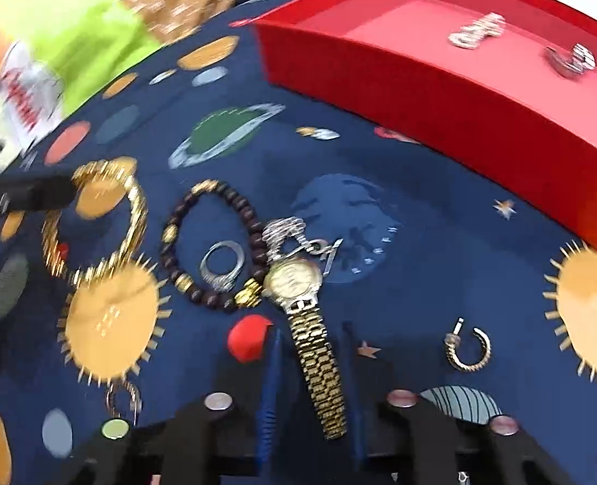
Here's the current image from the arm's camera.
Camera-to-small red bead @ x=249, y=337 range?
A: 448 millimeters
B: 132 millimeters
C: 243 millimeters
B

Depth of point x=138, y=26 from the viewer?
A: 191 millimeters
B: 110 millimeters
C: 331 millimeters
C

I'm trying to tell which is farther from the camera, the red tray @ x=487, y=143 or point x=461, y=393.
A: the red tray @ x=487, y=143
B: point x=461, y=393
A

Report the depth difference of point x=517, y=85 with respect to point x=267, y=242.
A: 35 millimeters
B: 19 millimeters
A

What's the depth of the gold watch @ x=301, y=285 in this frame?
A: 591 millimeters
B: 133 millimeters
C: 1246 millimeters
D: 280 millimeters
B

Let me check the distance from the red tray @ x=487, y=143 to the gold watch @ x=301, y=285.
A: 104 millimeters
B: 48 millimeters
A

Could you tell me how far apart point x=461, y=393 and the small red bead @ x=249, y=337 really are?
A: 86 millimeters
B: 50 millimeters
A

Distance from camera to point x=378, y=174: does it exceed 200 millimeters?
A: No
B: Yes
A

